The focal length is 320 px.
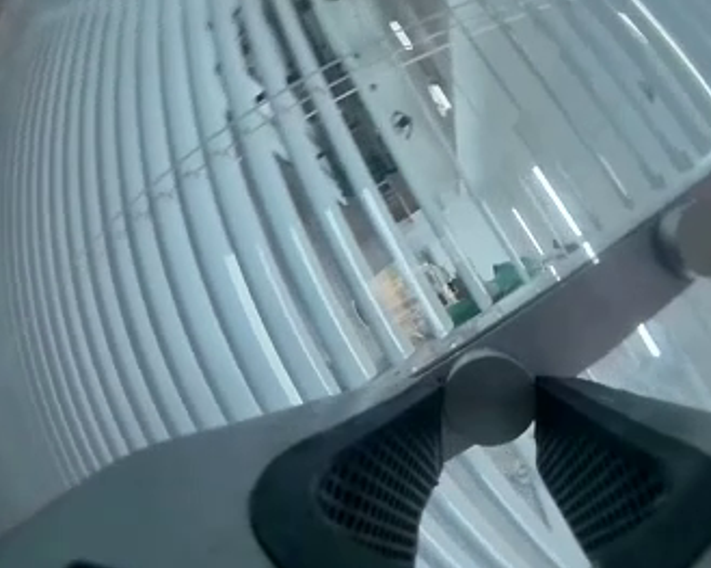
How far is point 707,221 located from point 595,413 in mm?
81

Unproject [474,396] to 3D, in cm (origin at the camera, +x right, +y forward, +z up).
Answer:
(3.7, 10.4, -3.9)

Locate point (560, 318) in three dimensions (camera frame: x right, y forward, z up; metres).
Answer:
(0.068, 0.098, -0.015)

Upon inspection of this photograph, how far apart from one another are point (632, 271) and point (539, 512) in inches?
5.31

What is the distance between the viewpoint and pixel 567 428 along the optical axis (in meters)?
0.080

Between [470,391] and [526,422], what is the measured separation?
0.076 feet

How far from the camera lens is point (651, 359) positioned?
4.63 inches

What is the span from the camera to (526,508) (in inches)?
5.52

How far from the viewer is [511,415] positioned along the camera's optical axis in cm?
10.2

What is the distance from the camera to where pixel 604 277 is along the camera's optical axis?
0.297 ft

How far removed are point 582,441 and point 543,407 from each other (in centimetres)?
2.2

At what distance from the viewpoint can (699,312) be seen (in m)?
0.107

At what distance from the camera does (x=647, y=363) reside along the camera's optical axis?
119 millimetres

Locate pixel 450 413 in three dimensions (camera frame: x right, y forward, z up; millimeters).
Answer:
(30, 108, -45)

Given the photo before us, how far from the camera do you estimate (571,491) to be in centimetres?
8.0

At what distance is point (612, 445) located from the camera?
0.191 ft
